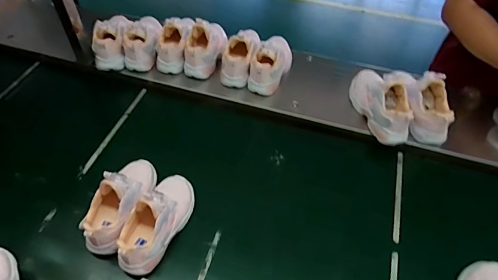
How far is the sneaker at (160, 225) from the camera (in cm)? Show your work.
Edge pixels: (186, 178), (122, 269)
Real span across the view ≈ 19.6 cm
Apparent span = √((186 - 122)² + (269 - 178)²) = 111 px
Focal length ≈ 360 px
Depth = focal length × real span / apparent span = 360 × 19.6 / 111 = 63.6 cm
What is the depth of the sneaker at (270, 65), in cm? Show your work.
Edge pixels: (284, 38), (251, 92)
Real span across the view ≈ 15.5 cm
Apparent span = √((284 - 251)² + (92 - 38)²) = 63 px
Depth = focal length × real span / apparent span = 360 × 15.5 / 63 = 88.6 cm
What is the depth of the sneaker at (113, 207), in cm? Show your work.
Edge pixels: (143, 159), (89, 251)
Real span across the view ≈ 19.1 cm
Apparent span = √((143 - 89)² + (251 - 159)²) = 107 px
Depth = focal length × real span / apparent span = 360 × 19.1 / 107 = 64.3 cm
